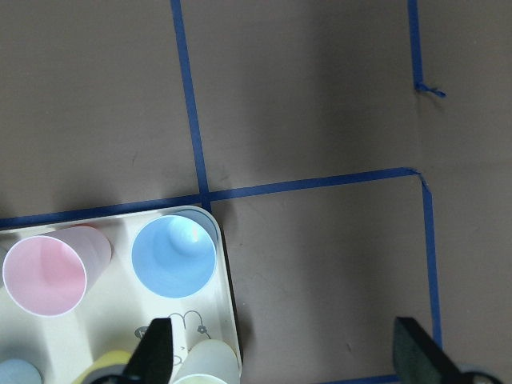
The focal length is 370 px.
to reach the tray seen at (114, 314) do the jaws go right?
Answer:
No
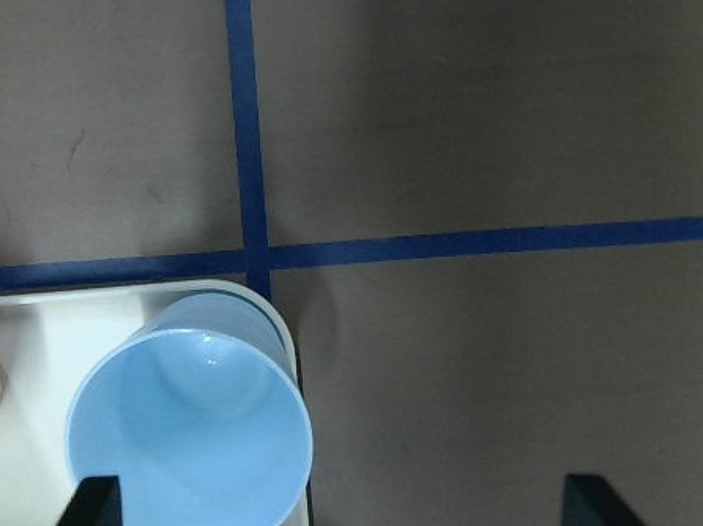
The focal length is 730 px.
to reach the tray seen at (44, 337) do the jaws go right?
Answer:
No
